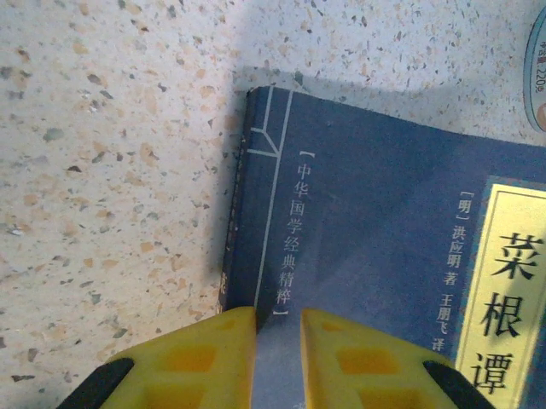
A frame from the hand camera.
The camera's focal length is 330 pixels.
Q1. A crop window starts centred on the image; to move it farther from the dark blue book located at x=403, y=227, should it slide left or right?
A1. left

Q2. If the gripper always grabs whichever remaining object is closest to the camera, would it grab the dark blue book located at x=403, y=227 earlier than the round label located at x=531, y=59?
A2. yes

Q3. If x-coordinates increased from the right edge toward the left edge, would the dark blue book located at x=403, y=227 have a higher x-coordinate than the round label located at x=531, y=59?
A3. yes

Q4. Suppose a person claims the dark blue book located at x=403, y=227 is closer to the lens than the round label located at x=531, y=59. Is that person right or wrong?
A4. right

